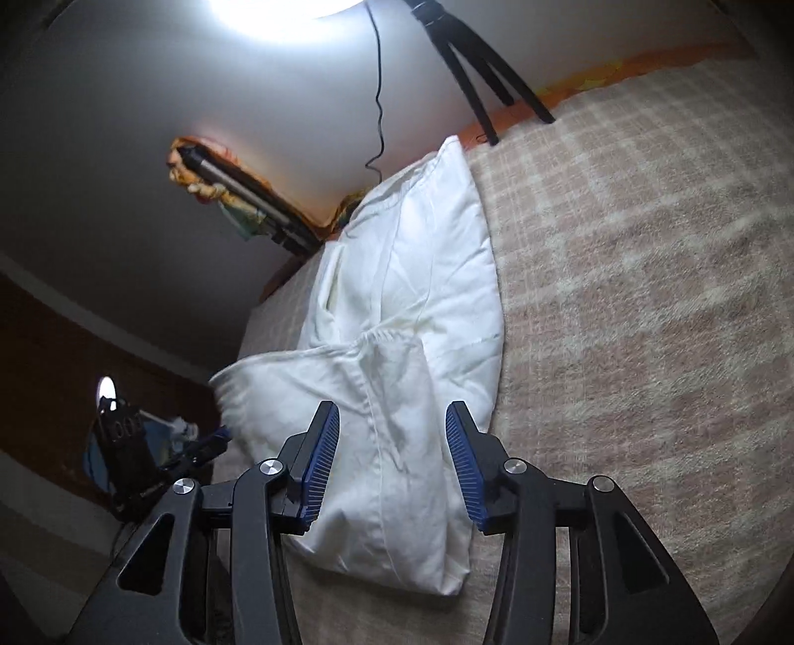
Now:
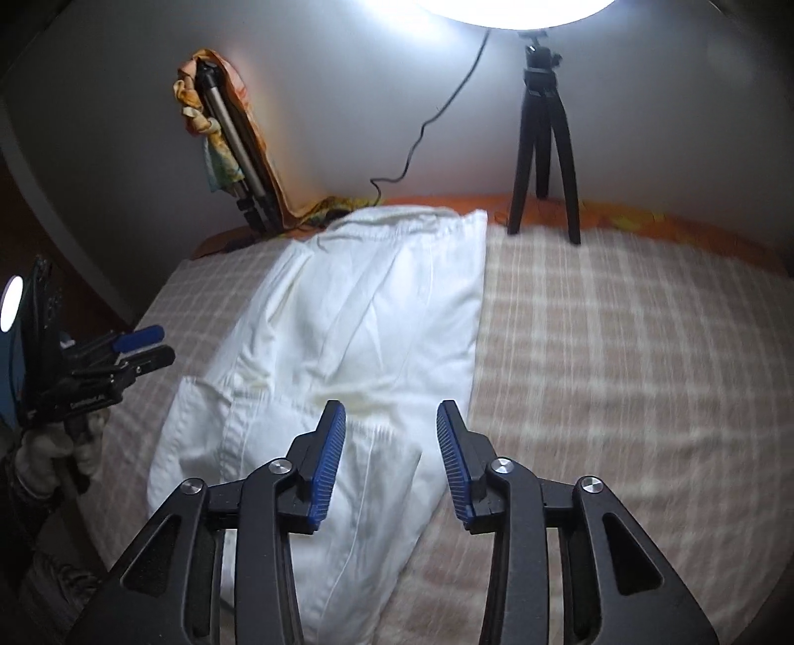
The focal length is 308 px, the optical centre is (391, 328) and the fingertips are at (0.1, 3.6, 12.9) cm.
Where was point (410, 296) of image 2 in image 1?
[420, 230]
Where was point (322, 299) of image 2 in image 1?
[361, 272]
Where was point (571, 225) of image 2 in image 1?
[536, 109]
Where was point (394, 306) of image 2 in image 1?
[410, 243]
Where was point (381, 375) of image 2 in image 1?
[417, 299]
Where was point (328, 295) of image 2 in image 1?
[365, 266]
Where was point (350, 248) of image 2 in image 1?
[371, 225]
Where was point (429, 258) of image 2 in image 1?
[426, 194]
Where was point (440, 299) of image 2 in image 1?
[443, 218]
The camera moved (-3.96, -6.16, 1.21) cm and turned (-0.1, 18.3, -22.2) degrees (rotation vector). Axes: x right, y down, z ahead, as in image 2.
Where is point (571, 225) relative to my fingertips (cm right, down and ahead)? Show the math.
In image 1: (536, 109)
Lens distortion: too large to triangulate
Estimated depth ≈ 25.2 cm
Right of the camera ≈ 17.7 cm
Down from the camera ≈ -10.2 cm
Offset = (right, down, depth) - fingertips = (17.7, -10.2, 25.2) - (0.1, 3.6, 12.9) = (17.6, -13.8, 12.3) cm
Between the fingers? no
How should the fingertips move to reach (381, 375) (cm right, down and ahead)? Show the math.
In image 1: (417, 299)
Lens distortion: small
Corrected for the turn = (417, 299) rotated by (0.1, -18.3, 22.2) degrees = (329, 291)
Parallax in y = 291 - 375 = -84 px
Pixels from centre = 291 - 328 = -37 px
Depth = (focal length · move down - pixels from centre · move ahead) / parallax = (308 · (-6.16) - (-37) · 1.21) / (-84) = (-1897.28 - (-44.77)) / (-84) = -1852.51 / (-84) = 22.1 cm
Right of the camera = (x - centre x) · depth / focal length = (381 - 391) · 22.1 / 308 = -0.7 cm
Down from the camera = (y - centre y) · depth / focal length = (375 - 328) · 22.1 / 308 = 3.4 cm
Offset = (right, down, depth) - fingertips = (-0.7, 3.4, 22.1) - (0.1, 3.6, 12.9) = (-0.8, -0.2, 9.2) cm
Between the fingers? no
